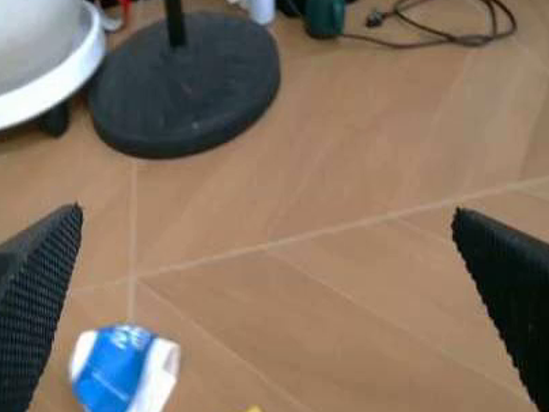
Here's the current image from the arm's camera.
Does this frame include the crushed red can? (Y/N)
N.
I want to know how far pixel (430, 210) is from pixel (396, 33). (Unit: mm)
437
Is pixel (288, 16) set back farther from the camera than the packet? (Y/N)
Y.
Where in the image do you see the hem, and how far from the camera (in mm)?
Not visible.
From where this photo was taken, how far away is pixel (295, 49), in mm?
987
